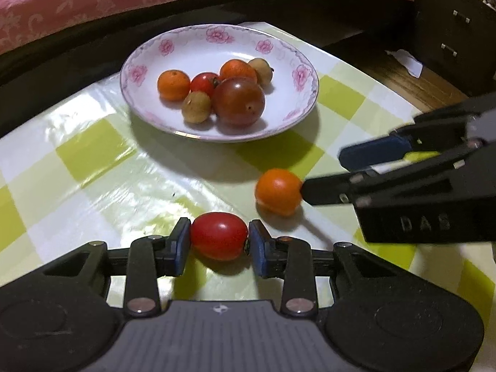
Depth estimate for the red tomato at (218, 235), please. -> 13.7 centimetres
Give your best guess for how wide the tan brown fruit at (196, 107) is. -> 2.3 centimetres
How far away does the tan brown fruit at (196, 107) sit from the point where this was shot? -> 20.8 centimetres
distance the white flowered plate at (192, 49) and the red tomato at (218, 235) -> 22.4 centimetres
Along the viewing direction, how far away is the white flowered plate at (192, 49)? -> 28.4 centimetres
